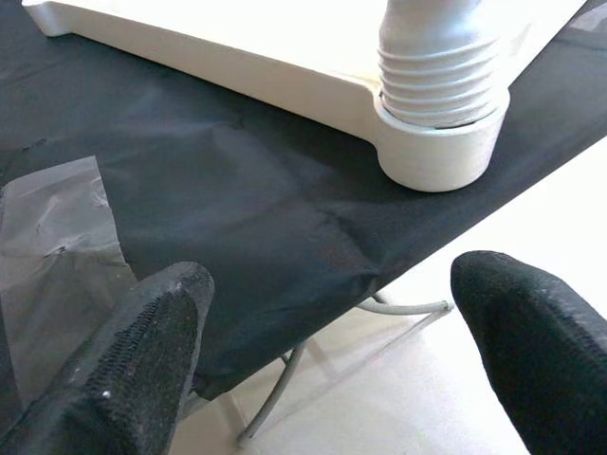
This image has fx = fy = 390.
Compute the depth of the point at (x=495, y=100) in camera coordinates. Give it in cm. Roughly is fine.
Approximately 15 cm.
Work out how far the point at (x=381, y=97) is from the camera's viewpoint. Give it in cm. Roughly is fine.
Approximately 17 cm.
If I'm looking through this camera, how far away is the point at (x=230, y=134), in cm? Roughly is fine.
Approximately 24 cm.
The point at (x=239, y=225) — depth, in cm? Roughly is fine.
Approximately 19 cm.
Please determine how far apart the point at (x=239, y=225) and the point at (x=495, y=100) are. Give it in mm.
Approximately 121 mm.
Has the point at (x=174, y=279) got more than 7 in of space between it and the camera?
No.
